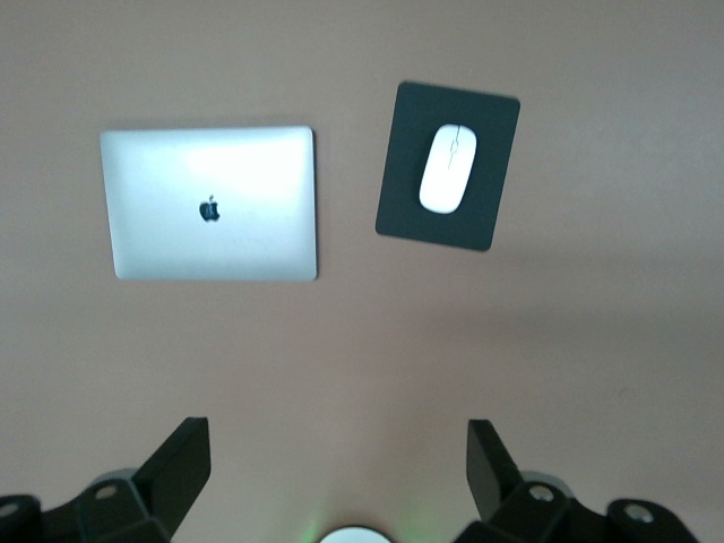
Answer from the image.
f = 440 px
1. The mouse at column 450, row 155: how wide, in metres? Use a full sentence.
To fit around the mouse at column 450, row 155, the fingers should spread 0.057 metres.
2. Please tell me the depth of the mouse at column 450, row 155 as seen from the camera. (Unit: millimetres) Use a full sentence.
In camera coordinates, the mouse at column 450, row 155 has a depth of 569 millimetres.
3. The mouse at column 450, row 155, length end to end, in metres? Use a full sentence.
Along its longest axis, the mouse at column 450, row 155 measures 0.113 metres.
